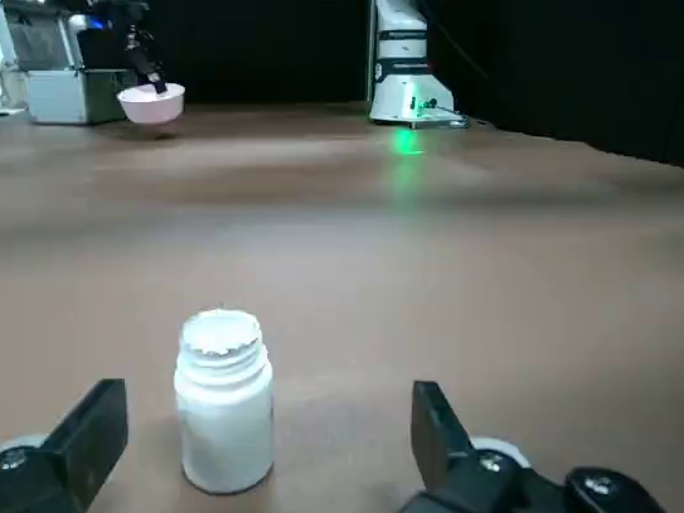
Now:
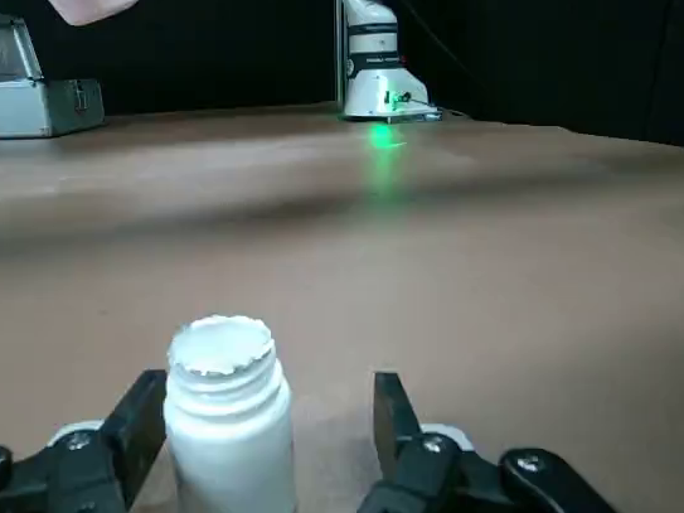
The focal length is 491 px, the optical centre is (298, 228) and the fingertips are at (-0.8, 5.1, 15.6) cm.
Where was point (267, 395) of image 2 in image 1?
[252, 373]
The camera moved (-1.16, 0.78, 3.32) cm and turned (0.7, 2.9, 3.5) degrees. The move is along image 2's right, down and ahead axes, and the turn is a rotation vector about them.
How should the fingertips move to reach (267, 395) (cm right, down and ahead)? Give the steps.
Match in image 1: (252, 373)
Lens distortion: small
Corrected for the turn = (252, 373) rotated by (-0.7, -2.9, -3.5) degrees = (236, 384)
Disparity in x = 236 - 267 = -31 px
Pixels from centre = 236 - 298 = -62 px
Depth = (focal length * move right - pixels from centre * move ahead) / disparity = (491 * (-1.16) - (-62) * 3.32) / (-31) = (-569.56 - (-205.84)) / (-31) = -363.72 / (-31) = 11.7 cm
Right of the camera = (x - centre x) * depth / focal length = (267 - 298) * 11.7 / 491 = -0.7 cm
Down from the camera = (y - centre y) * depth / focal length = (395 - 228) * 11.7 / 491 = 4.0 cm
From the fingertips = (right, down, depth) - fingertips = (-0.7, 4.0, 11.7) - (-0.8, 5.1, 15.6) = (0.1, -1.1, -3.9) cm
Between the fingers? maybe
